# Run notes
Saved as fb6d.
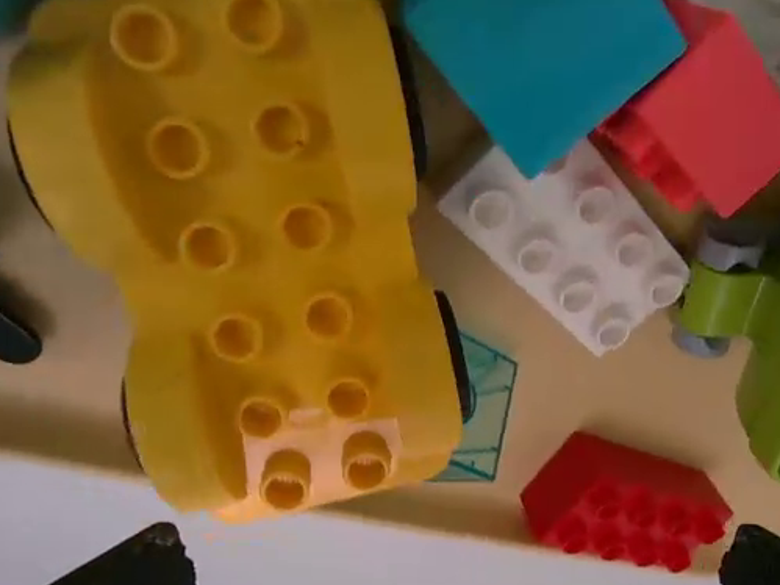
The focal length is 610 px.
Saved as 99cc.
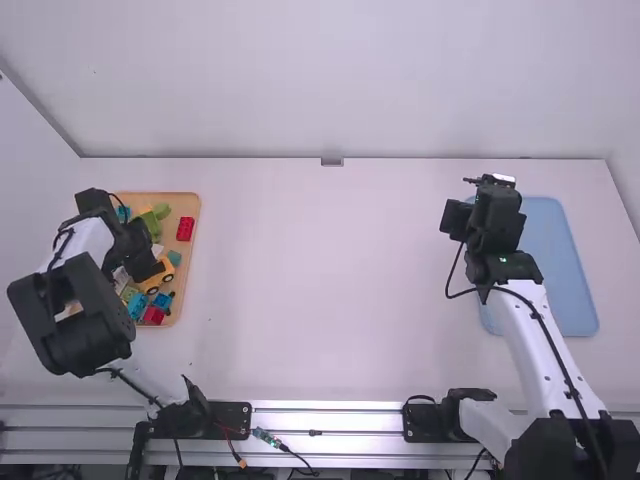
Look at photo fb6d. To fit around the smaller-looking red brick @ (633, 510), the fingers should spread 4 centimetres.
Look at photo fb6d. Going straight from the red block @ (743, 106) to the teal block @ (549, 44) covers 4 centimetres.
